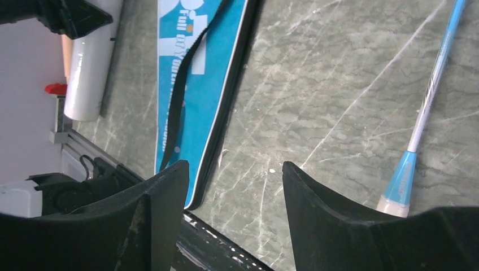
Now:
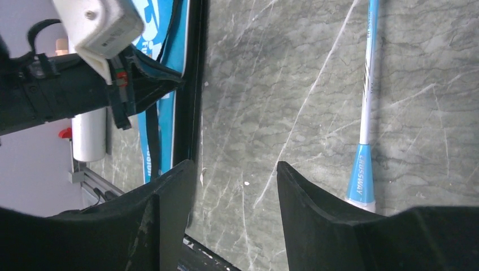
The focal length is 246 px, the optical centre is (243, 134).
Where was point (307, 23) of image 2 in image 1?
[373, 28]
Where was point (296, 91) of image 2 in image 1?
[346, 91]
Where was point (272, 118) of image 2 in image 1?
[314, 113]
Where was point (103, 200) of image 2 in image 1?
[91, 168]
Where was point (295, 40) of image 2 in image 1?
[357, 43]
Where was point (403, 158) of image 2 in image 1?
[441, 169]
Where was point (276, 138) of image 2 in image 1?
[315, 132]
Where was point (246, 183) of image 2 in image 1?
[271, 171]
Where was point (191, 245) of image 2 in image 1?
[194, 223]
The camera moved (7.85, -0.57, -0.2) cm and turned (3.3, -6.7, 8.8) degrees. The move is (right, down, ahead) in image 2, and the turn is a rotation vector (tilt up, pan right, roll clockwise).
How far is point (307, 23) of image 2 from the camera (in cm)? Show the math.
Match in image 1: (373, 28)
Lens distortion: small
Corrected for the turn = (373, 28) rotated by (-3.3, 6.7, -8.8) degrees = (390, 16)
Shift in x = 390 - 307 = 83 px
Pixels from centre = 390 - 243 = 147 px
Depth = (focal length * move right - pixels from centre * move ahead) / shift = (246 * 7.85 - 147 * (-0.2)) / 83 = (1931.1 - (-29.4)) / 83 = 1960.5 / 83 = 23.6 cm
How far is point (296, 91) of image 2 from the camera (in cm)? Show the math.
Match in image 1: (346, 91)
Lens distortion: small
Corrected for the turn = (346, 91) rotated by (-3.3, 6.7, -8.8) degrees = (373, 85)
Shift in x = 373 - 296 = 77 px
Pixels from centre = 373 - 243 = 130 px
Depth = (focal length * move right - pixels from centre * move ahead) / shift = (246 * 7.85 - 130 * (-0.2)) / 77 = (1931.1 - (-26)) / 77 = 1957.1 / 77 = 25.4 cm
